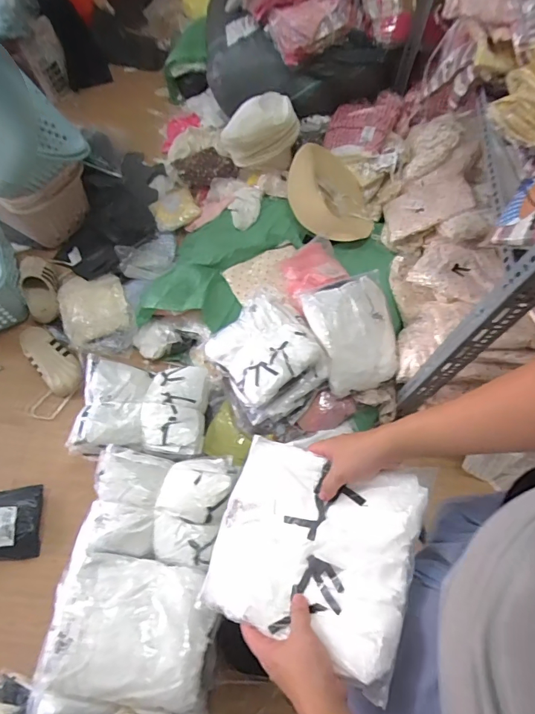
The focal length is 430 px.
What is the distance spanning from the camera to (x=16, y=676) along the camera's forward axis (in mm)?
977

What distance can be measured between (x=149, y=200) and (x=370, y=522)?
1473mm

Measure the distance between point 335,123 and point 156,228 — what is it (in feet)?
2.485

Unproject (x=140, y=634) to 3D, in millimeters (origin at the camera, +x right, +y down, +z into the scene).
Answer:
(-248, 543, 839)

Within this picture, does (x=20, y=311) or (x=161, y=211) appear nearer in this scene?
(x=20, y=311)

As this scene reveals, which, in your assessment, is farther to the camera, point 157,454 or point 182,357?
point 182,357

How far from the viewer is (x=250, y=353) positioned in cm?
120.3

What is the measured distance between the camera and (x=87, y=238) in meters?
1.563

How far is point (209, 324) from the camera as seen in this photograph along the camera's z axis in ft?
4.947

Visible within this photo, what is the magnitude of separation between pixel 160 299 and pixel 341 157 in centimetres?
79.6

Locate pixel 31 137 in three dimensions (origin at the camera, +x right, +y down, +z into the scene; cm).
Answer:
(-70.9, -65.8, 128.6)

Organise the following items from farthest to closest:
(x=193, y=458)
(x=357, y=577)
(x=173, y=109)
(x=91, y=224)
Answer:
1. (x=173, y=109)
2. (x=91, y=224)
3. (x=193, y=458)
4. (x=357, y=577)

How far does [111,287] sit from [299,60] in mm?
1004

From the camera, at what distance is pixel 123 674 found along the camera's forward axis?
31.90 inches

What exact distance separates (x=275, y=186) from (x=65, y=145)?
68.9cm

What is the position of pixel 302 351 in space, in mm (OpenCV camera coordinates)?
(94, -14, 1143)

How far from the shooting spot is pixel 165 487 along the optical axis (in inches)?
39.94

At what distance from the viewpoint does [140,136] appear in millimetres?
1780

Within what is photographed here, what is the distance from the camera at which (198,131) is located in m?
1.679

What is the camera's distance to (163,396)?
1173mm

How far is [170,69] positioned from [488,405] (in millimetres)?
1861

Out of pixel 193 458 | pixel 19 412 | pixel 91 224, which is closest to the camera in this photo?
pixel 193 458
